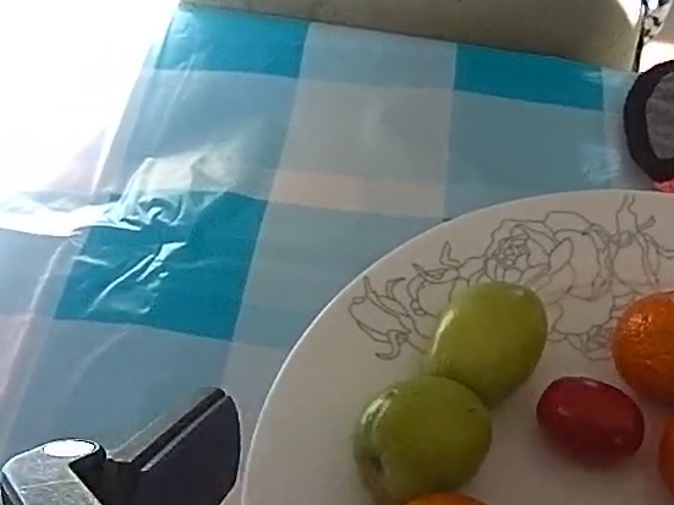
Suppose a haze effect is added that grows stronger toward the top of the picture; which of the green fruit seen at (491, 341) or the small red oval fruit seen at (591, 417) looks hazier?
a. the green fruit
b. the small red oval fruit
a
Sliding the green fruit seen at (491, 341) straight sideways out of the frame, which way is the shorter trip, right or left?
a. right
b. left
a
